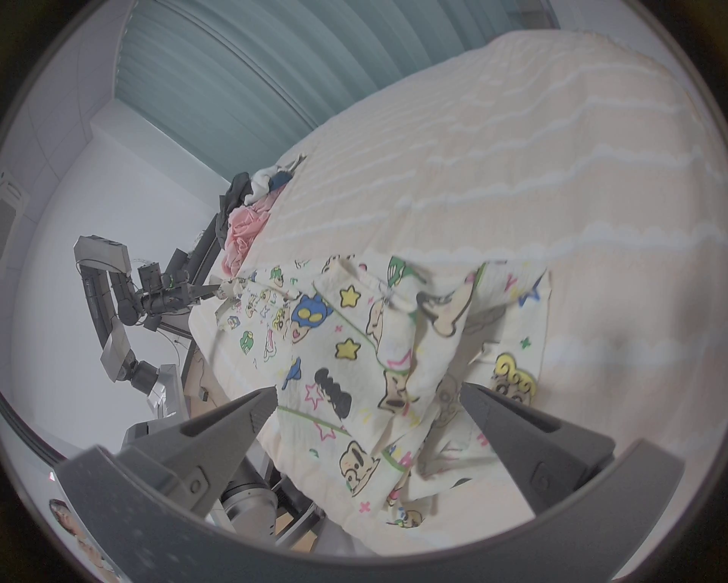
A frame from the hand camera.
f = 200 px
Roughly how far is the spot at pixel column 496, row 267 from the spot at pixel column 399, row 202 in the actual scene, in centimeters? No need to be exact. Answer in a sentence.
Taking depth into account, the spot at pixel column 496, row 267 and the spot at pixel column 399, row 202 are 18cm apart.
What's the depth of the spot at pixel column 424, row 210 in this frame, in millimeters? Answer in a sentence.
In camera coordinates, the spot at pixel column 424, row 210 has a depth of 216mm.
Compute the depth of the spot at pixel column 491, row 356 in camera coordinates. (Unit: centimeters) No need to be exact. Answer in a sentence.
Seen from the camera, the spot at pixel column 491, row 356 lies at a depth of 12cm.
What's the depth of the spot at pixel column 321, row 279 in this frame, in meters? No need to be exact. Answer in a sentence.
The estimated depth of the spot at pixel column 321, row 279 from the camera is 0.21m.
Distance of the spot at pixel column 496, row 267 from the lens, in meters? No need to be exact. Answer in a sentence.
The z-distance from the camera to the spot at pixel column 496, row 267 is 0.11m.
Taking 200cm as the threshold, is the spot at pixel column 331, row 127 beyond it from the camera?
No
